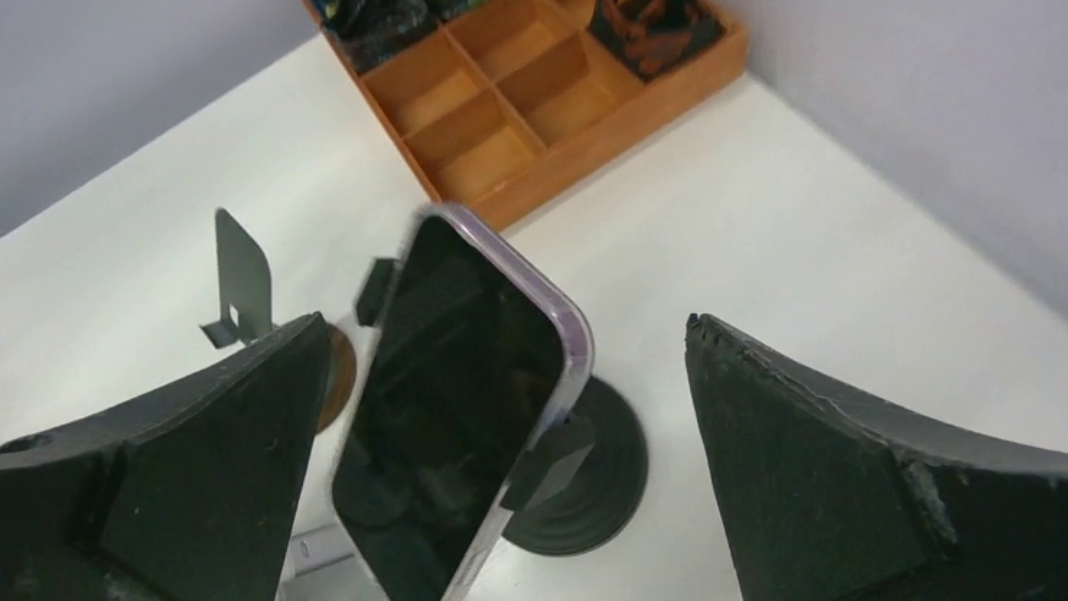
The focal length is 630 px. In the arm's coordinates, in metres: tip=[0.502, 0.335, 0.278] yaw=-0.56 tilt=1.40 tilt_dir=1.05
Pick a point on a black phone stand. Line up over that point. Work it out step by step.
Black phone stand: at (585, 520)
Spot straight below the gripper: (524, 359)
Gap right in the picture ≈ -0.011 m (measured in the arm's xy plane; from this camera angle, the point appears right of the landing spot)
Gap up in the picture ≈ -0.015 m
Picture right, in the arm's axes = (cos(yaw), sin(yaw)) = (cos(-0.56), sin(-0.56)) = (0.847, -0.531)
Picture up, in the arm's axes = (-sin(yaw), cos(yaw)) = (0.531, 0.847)
Move = gap right · picture right + gap up · picture up = -0.011 · (0.847, -0.531) + (-0.015) · (0.531, 0.847) = (-0.017, -0.007) m
Target = tip + move = (0.502, 0.335) + (-0.017, -0.007) = (0.485, 0.328) m
Distance to move = √((-0.017)² + (-0.007)²) = 0.018 m
Lined up already (within 0.02 m)? 0.018 < 0.02, so yes
